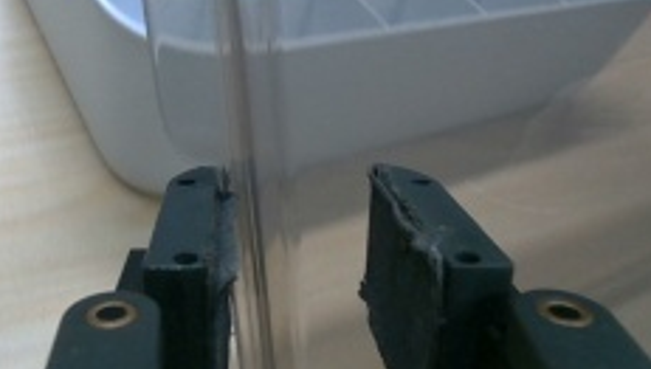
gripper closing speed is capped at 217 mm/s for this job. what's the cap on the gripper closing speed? it's capped at 217 mm/s.
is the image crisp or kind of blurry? it's kind of blurry and soft overall.
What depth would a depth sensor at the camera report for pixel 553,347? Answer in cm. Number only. 6.8
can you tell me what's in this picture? two dark gripper fingers are open over a light wooden surface, with something clear and see-through by the left finger and a pale plastic container behind.
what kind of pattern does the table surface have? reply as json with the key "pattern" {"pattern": "wood grain"}
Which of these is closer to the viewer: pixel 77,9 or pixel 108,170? pixel 77,9
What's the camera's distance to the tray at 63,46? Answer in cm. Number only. 23.6
